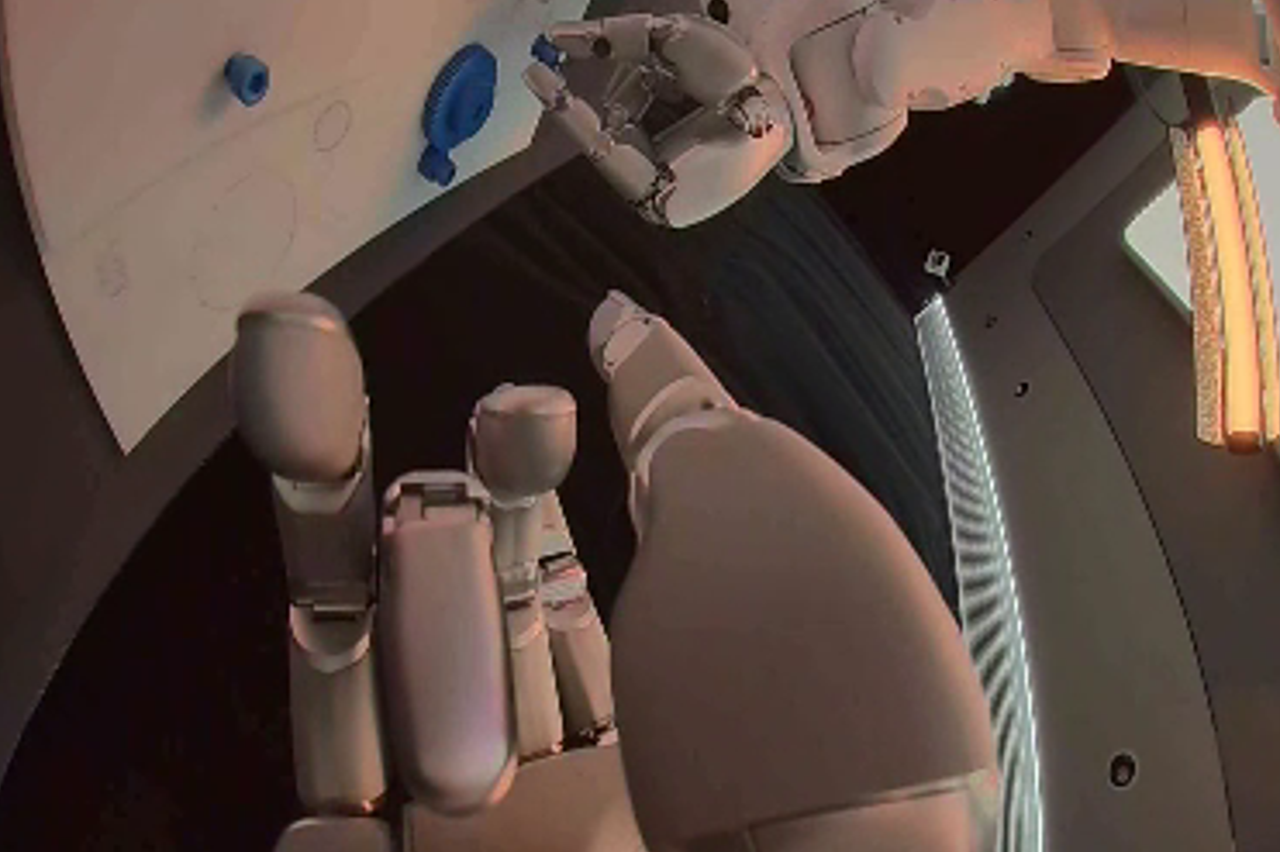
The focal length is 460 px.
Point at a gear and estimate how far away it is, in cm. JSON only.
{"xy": [457, 98], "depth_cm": 24.1}
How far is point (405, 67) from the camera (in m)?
0.20
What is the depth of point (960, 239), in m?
2.59
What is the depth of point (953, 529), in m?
2.05
